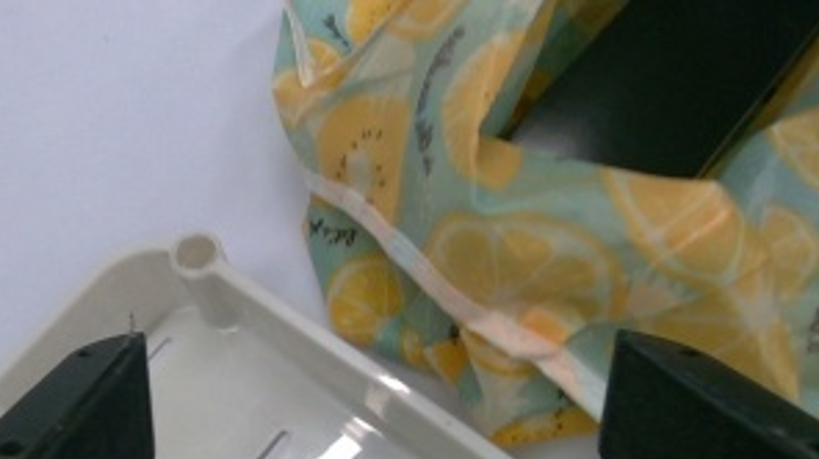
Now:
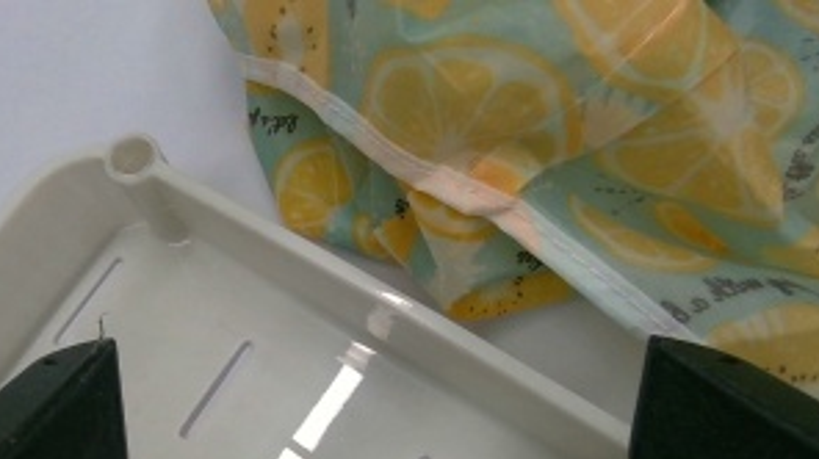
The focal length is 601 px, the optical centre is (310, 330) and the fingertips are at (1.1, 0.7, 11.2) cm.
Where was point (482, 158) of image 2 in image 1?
[532, 309]
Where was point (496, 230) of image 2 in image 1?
[540, 373]
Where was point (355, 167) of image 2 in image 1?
[408, 287]
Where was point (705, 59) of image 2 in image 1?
[742, 262]
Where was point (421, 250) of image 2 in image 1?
[470, 378]
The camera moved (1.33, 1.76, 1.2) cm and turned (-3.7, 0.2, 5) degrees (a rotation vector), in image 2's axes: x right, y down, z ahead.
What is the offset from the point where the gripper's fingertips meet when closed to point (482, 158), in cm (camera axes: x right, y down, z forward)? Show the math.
Match in image 1: (532, 309)
Lens distortion: small
Without the rotation = (532, 309) rotated by (3.7, -0.2, -5) degrees = (526, 251)
Disparity in y = 251 − 158 = 93 px
Pixels from centre = 251 − 330 = -79 px
Depth = (focal length × move down − pixels from centre × move ahead) / disparity = (601 × 1.76 − (-79) × 1.2) / 93 = (1057.76 − (-94.8)) / 93 = 1152.56 / 93 = 12.4 cm
Right of the camera = (x − centre x) × depth / focal length = (482 − 310) × 12.4 / 601 = 3.5 cm
Down from the camera = (y − centre y) × depth / focal length = (158 − 330) × 12.4 / 601 = -3.5 cm
Offset = (right, down, depth) − fingertips = (3.5, -3.5, 12.4) − (1.1, 0.7, 11.2) = (2.4, -4.2, 1.2) cm
Would closing now pinch that exact spot? no
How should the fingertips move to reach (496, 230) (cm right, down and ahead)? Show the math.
Match in image 1: (540, 373)
Lens distortion: small
Without the rotation = (540, 373) rotated by (3.7, -0.2, -5) degrees = (538, 314)
Disparity in y = 314 − 230 = 84 px
Pixels from centre = 314 − 330 = -16 px
Depth = (focal length × move down − pixels from centre × move ahead) / disparity = (601 × 1.76 − (-16) × 1.2) / 84 = (1057.76 − (-19.2)) / 84 = 1076.96 / 84 = 12.8 cm
Right of the camera = (x − centre x) × depth / focal length = (496 − 310) × 12.8 / 601 = 4.0 cm
Down from the camera = (y − centre y) × depth / focal length = (230 − 330) × 12.8 / 601 = -2.1 cm
Offset = (right, down, depth) − fingertips = (4.0, -2.1, 12.8) − (1.1, 0.7, 11.2) = (2.9, -2.8, 1.6) cm
Would closing now pinch that exact spot? no
